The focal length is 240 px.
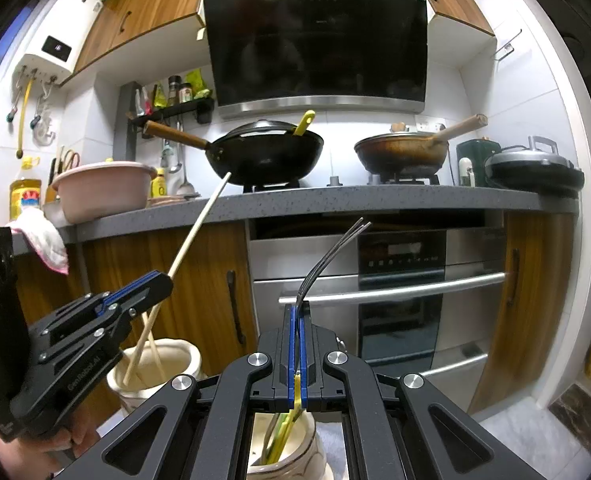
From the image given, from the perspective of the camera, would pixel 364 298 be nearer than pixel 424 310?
Yes

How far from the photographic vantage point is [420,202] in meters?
0.398

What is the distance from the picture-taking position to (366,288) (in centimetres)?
44.7

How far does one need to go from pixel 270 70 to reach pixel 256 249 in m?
0.785

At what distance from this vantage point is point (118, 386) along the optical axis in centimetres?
11.7

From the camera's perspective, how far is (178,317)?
0.467 metres

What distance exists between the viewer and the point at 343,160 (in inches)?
38.63

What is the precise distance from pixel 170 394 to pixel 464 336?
0.624 metres

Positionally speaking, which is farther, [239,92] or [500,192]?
[239,92]

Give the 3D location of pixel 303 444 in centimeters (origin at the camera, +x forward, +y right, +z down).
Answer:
(11.2, 0.4, 12.6)

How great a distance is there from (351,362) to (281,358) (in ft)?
0.085

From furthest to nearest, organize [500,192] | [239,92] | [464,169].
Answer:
[239,92] > [464,169] > [500,192]

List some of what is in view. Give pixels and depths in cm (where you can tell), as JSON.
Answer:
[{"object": "black wok", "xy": [266, 151], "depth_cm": 58.9}, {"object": "steel oven", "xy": [397, 290], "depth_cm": 40.6}, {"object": "brown pan", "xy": [401, 151], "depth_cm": 61.2}, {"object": "griddle", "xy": [536, 167]}, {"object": "metal fork", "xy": [332, 252]}, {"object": "grey counter", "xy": [337, 199], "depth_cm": 40.2}]

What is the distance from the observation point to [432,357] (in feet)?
1.514

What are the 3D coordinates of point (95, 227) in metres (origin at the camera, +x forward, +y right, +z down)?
(0.424, -0.462, -0.034)

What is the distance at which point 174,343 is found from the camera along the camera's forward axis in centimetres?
18.2

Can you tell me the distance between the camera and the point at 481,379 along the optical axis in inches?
18.38

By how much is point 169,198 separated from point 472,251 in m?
1.033
